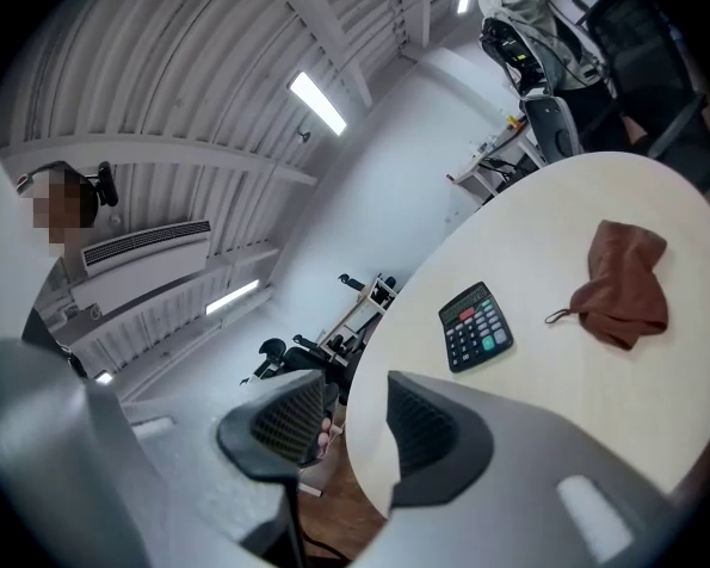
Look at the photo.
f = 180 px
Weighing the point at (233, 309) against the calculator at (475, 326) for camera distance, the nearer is the calculator at (475, 326).
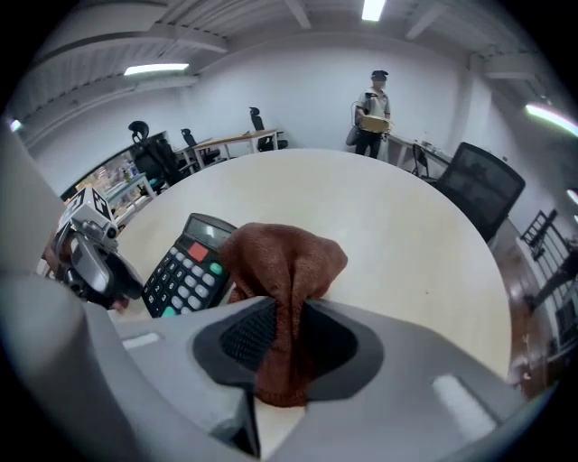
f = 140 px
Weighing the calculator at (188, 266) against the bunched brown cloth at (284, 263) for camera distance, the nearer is the bunched brown cloth.
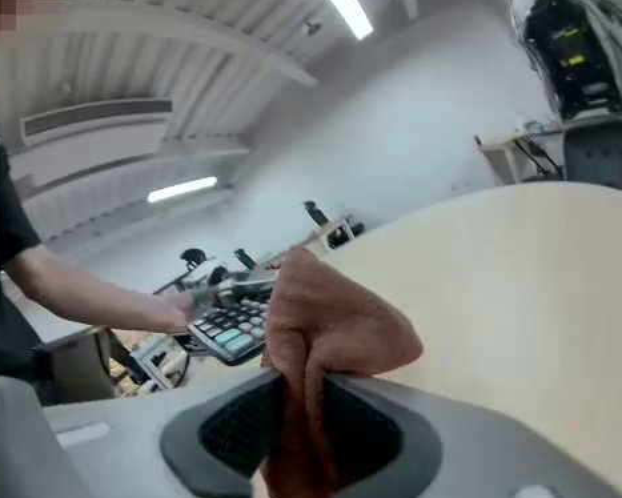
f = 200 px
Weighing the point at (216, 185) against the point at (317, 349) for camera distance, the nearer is the point at (317, 349).
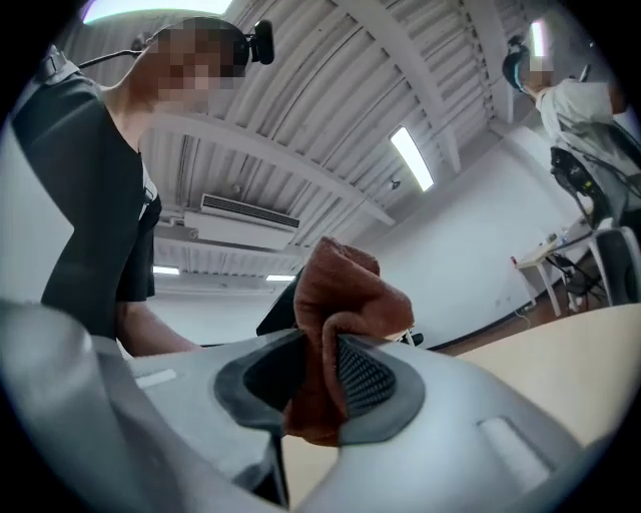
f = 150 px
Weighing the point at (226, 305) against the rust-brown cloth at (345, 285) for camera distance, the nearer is the rust-brown cloth at (345, 285).
